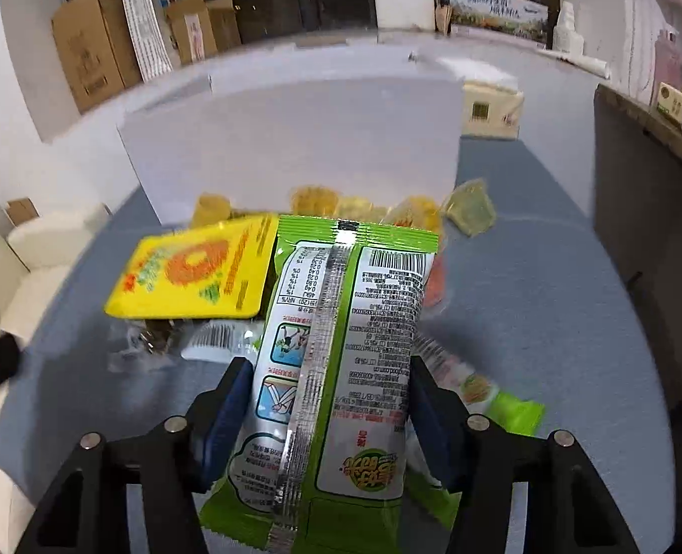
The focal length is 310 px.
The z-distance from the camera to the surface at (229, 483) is 8.5 cm.
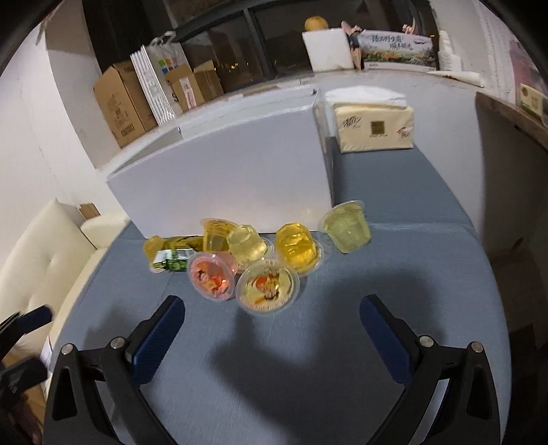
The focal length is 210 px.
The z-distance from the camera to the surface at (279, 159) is 15.8 cm.
